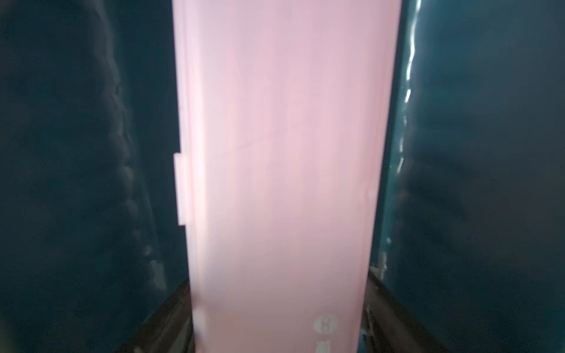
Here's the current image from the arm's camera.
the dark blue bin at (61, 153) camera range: 6.9 cm
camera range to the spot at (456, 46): 7.3 cm
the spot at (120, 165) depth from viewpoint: 9.0 cm
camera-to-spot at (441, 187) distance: 8.3 cm
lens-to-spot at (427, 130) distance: 8.7 cm
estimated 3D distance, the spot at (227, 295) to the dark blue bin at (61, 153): 7.5 cm
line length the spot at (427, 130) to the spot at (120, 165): 13.9 cm
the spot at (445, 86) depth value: 7.8 cm
